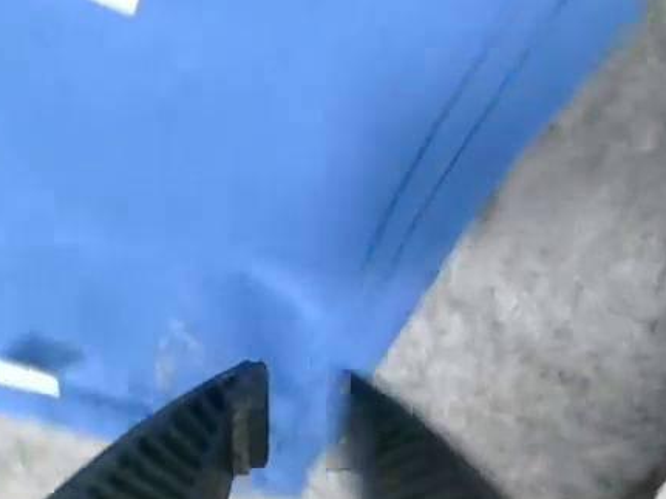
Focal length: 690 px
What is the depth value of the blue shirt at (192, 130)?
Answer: 15.4 centimeters
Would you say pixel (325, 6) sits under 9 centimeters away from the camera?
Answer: no
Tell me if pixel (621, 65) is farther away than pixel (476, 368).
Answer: no
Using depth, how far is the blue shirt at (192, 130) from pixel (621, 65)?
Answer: 9.6 centimeters
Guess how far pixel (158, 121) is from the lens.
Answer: 15.4 centimeters
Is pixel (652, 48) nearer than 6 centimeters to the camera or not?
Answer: no
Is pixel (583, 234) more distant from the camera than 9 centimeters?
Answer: yes
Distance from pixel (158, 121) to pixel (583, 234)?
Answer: 10.4 centimeters
